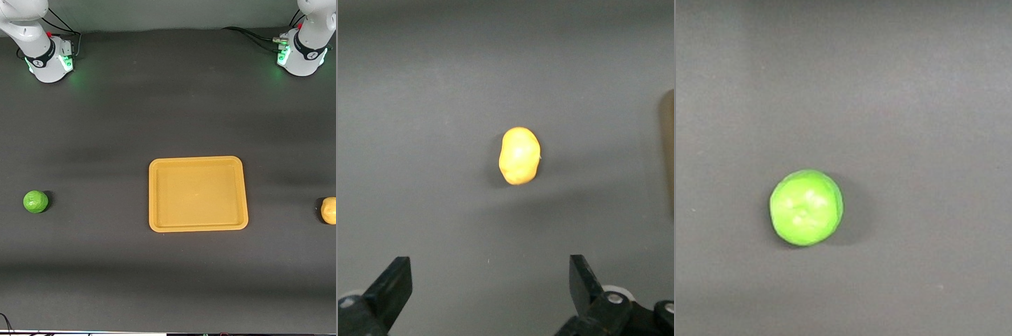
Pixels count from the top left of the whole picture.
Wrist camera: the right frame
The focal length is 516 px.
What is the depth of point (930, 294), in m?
0.587
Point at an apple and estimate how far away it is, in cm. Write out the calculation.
Position in the image: (806, 208)
Edge pixels: (797, 171), (815, 243)
Apparent span = √((815 - 797)² + (243 - 171)²) = 74 px
True span ≈ 7.3 cm
Depth = focal length · true span / apparent span = 516 · 7.3 / 74 = 50.9 cm
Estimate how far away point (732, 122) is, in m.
0.556
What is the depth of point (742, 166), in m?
0.564
